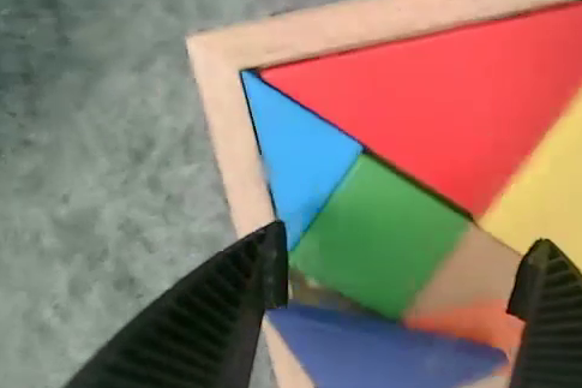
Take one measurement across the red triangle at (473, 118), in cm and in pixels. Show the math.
Physical size ≈ 4.6 cm
Endpoints: (455, 29), (491, 200)
Size in the image = sqrt((491 - 455)^2 + (200 - 29)^2) = 175 px
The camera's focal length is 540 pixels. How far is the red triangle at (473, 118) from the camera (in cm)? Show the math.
Distance from the camera = focal length * physical size / size in the image = 540 * 4.6 / 175 = 14.2 cm
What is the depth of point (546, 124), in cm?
14.0
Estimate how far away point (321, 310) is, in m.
0.146
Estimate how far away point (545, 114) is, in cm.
13.9
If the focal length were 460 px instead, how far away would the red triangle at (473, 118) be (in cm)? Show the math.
Distance from the camera = focal length * physical size / size in the image = 460 * 4.6 / 175 = 12.1 cm
